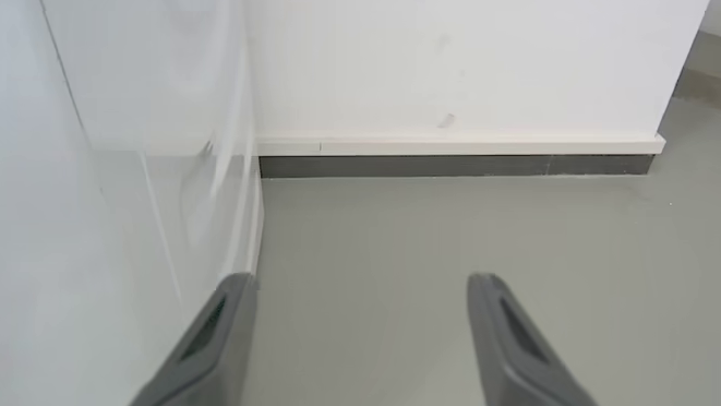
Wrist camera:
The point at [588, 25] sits 80.3 cm from the camera.
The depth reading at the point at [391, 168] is 94.9 cm.
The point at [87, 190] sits 23.7 cm from the camera.
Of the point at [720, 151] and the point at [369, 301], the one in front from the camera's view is the point at [369, 301].
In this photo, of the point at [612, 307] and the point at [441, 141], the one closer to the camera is the point at [612, 307].
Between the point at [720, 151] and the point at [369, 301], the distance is 79.4 cm.
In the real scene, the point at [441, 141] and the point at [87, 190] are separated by 71.4 cm, point to point.
